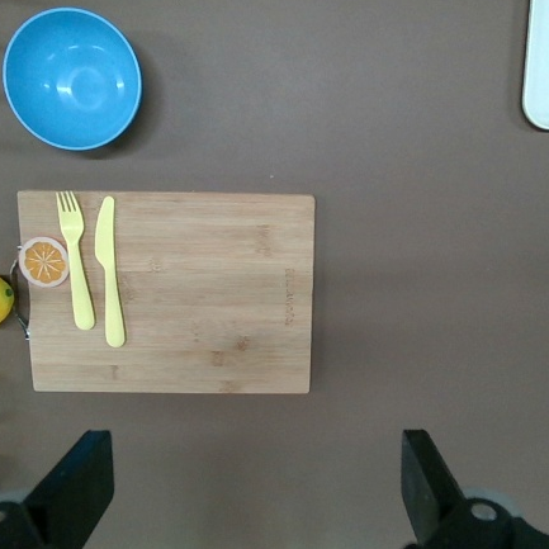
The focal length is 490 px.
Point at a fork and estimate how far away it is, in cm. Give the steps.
Location: (72, 225)
Edges: (67, 192), (88, 329)
Size in the image = sqrt((88 - 67)^2 + (329 - 192)^2) = 139 px
Physical size ≈ 15.7 cm
Distance = focal length * physical size / size in the image = 490 * 15.7 / 139 = 55.3 cm
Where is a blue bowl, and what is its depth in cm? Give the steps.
Location: (72, 75)
Edges: (24, 126), (118, 32)
Size in the image = sqrt((118 - 24)^2 + (126 - 32)^2) = 133 px
Physical size ≈ 13.5 cm
Distance = focal length * physical size / size in the image = 490 * 13.5 / 133 = 49.7 cm
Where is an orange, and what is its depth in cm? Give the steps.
Location: (41, 259)
Edges: (43, 237), (43, 287)
Size in the image = 287 - 237 = 50 px
Physical size ≈ 5.6 cm
Distance = focal length * physical size / size in the image = 490 * 5.6 / 50 = 54.9 cm
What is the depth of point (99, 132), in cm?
52.4
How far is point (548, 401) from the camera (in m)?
0.612
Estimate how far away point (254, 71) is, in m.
0.537
